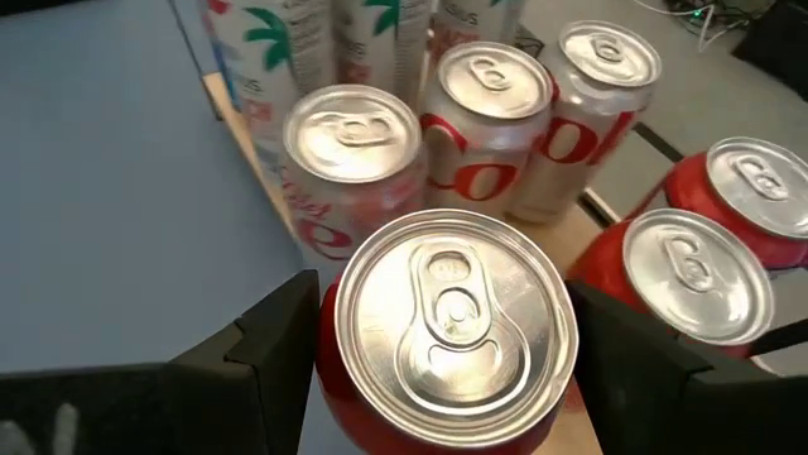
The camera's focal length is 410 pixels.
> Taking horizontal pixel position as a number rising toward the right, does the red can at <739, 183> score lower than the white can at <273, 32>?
no
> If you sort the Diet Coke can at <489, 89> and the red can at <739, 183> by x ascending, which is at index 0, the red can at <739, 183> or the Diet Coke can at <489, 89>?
the Diet Coke can
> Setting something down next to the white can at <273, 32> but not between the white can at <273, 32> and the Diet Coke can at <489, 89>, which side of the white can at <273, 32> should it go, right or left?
left
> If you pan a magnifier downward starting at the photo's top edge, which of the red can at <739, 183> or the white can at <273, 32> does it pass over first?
the white can
